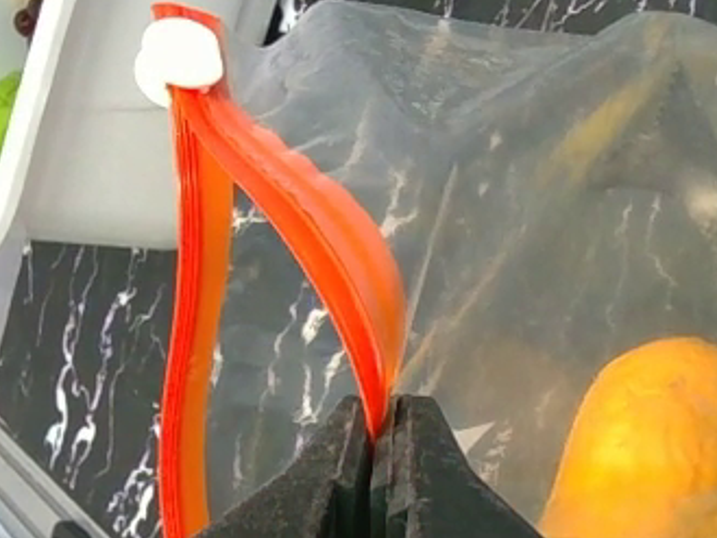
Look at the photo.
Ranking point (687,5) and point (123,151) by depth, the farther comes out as point (123,151).
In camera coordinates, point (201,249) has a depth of 186 mm.
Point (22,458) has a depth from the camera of 736 mm.
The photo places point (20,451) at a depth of 741 mm.
